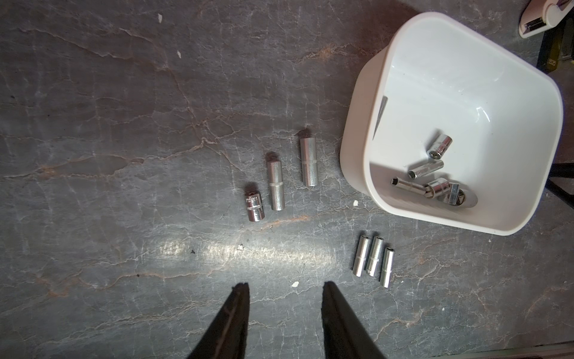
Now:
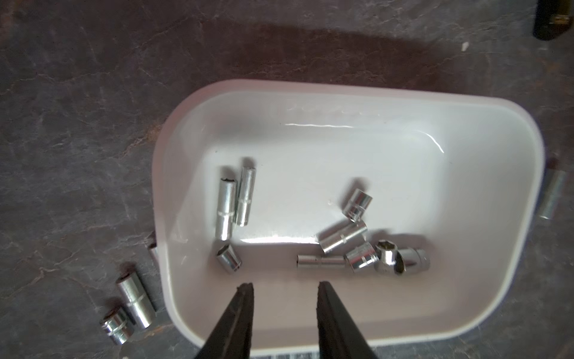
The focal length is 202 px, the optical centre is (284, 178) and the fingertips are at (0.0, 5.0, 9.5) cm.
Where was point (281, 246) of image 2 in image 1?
[385, 169]
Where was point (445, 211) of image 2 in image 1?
[485, 168]
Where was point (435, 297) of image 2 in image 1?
[483, 220]
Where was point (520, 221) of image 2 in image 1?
[544, 168]
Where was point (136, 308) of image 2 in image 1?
[277, 191]
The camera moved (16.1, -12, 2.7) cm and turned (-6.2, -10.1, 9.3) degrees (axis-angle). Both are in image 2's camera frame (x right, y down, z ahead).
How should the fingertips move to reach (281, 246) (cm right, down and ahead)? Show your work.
Same point in image 1: (385, 169)
Lens distortion: small
Corrected for the turn = (385, 169) rotated by (6.2, 10.1, -9.3) degrees = (431, 123)
Disparity in x = 431 - 281 = 150 px
Pixels from centre = 431 - 284 = 147 px
Depth = (focal length * move right - pixels from centre * move ahead) / disparity = (202 * 16.1 - 147 * 2.7) / 150 = (3252.2 - 396.9) / 150 = 2855.3 / 150 = 19.0 cm
Right of the camera ~ -0.3 cm
Down from the camera ~ 6.1 cm
Offset = (right, down, depth) - fingertips = (-0.3, 6.1, 19.0) - (0.0, 5.0, 9.5) = (-0.3, 1.1, 9.5) cm
Would the fingertips close on that exact spot? no
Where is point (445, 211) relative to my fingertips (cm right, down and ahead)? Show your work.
Same point in image 1: (485, 168)
Lens distortion: small
Corrected for the turn = (485, 168) rotated by (6.2, 10.1, -9.3) degrees = (571, 96)
Disparity in x = 571 - 445 = 126 px
Pixels from centre = 571 - 284 = 287 px
Depth = (focal length * move right - pixels from centre * move ahead) / disparity = (202 * 16.1 - 287 * 2.7) / 126 = (3252.2 - 774.9) / 126 = 2477.3 / 126 = 19.7 cm
Right of the camera ~ 15.8 cm
Down from the camera ~ 3.1 cm
Offset = (right, down, depth) - fingertips = (15.8, 3.1, 19.7) - (0.0, 5.0, 9.5) = (15.8, -1.9, 10.2) cm
Would the fingertips close on that exact spot? no
